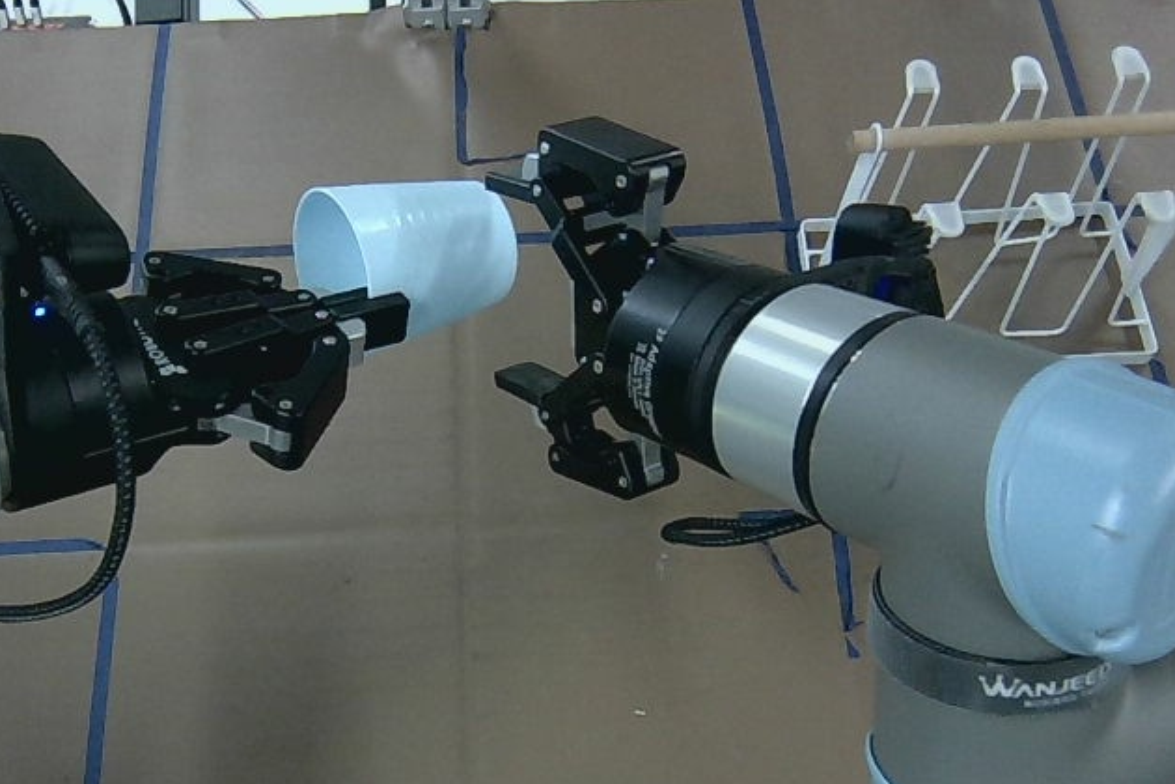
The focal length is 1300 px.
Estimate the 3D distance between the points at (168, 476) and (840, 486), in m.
0.600
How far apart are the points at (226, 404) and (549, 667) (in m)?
0.405
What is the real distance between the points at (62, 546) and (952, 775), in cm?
64.5
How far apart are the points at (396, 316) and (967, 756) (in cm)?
28.3
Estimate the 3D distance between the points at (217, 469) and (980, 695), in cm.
61.7
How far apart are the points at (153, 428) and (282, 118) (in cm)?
63.9
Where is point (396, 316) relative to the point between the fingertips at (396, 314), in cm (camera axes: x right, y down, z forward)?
0.1, 0.3, -1.5
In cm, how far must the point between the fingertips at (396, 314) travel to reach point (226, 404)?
10.9
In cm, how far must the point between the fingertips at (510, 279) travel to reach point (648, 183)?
11.9
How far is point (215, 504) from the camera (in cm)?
90.4
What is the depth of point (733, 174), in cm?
99.1
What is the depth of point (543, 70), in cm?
104.7
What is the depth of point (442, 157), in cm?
101.6
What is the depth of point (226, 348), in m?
0.498
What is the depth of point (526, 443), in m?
0.907
